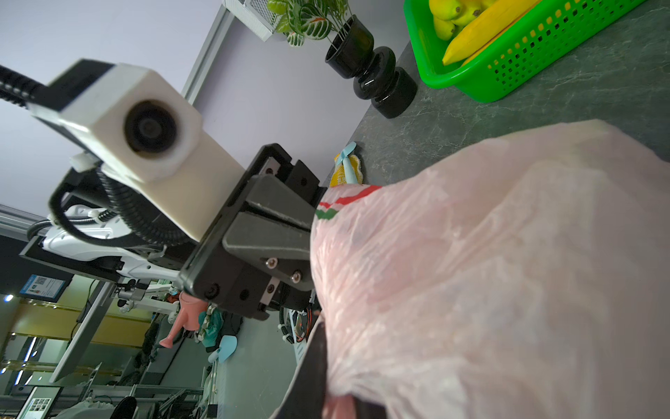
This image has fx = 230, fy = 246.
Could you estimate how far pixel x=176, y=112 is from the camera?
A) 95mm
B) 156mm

A)

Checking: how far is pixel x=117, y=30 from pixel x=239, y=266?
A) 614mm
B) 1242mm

A)

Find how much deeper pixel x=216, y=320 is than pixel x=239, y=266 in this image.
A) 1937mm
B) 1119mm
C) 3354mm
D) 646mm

D)

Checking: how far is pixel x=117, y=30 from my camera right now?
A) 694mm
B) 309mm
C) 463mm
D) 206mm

C)

